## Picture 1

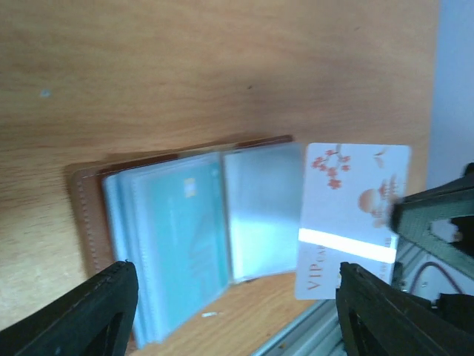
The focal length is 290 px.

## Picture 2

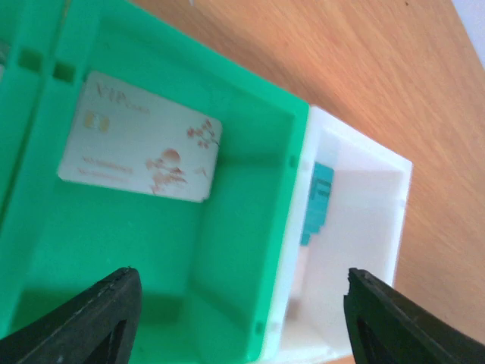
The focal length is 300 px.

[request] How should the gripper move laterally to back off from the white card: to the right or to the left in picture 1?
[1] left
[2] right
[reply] [1] left
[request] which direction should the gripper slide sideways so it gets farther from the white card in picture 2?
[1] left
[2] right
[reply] [2] right
